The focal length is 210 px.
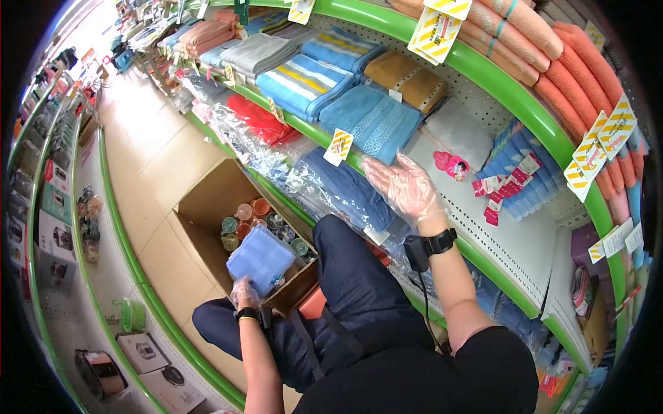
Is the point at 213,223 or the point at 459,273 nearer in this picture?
the point at 459,273

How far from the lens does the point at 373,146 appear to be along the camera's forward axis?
397 millimetres

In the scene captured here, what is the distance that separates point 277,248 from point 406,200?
45.1cm

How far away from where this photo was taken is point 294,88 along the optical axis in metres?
0.421

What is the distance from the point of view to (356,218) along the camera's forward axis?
65.3 centimetres

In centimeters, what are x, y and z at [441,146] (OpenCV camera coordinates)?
(27.4, -14.3, 47.6)

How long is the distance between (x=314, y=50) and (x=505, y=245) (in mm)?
718

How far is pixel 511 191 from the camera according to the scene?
38.6 centimetres

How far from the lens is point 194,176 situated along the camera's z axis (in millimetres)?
1279

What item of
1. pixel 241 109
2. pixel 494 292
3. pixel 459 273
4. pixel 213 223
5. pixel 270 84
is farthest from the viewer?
pixel 213 223

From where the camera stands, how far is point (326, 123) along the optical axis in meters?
0.414

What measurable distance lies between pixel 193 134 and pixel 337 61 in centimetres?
138.5

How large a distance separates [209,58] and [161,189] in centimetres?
108.1

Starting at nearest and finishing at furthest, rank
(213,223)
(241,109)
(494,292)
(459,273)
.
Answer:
(459,273) → (494,292) → (241,109) → (213,223)

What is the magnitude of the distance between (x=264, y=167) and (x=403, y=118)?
20.81 inches

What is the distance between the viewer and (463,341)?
0.204m

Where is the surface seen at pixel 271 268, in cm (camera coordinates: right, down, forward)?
(-18.9, 20.2, 62.3)

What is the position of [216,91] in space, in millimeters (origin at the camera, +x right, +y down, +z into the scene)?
(-581, -556, 844)

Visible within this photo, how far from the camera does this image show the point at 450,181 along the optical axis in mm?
457

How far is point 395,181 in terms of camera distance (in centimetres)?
38.7

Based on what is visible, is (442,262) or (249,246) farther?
(249,246)

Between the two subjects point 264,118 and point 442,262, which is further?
point 264,118

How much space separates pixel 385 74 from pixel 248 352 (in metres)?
0.717
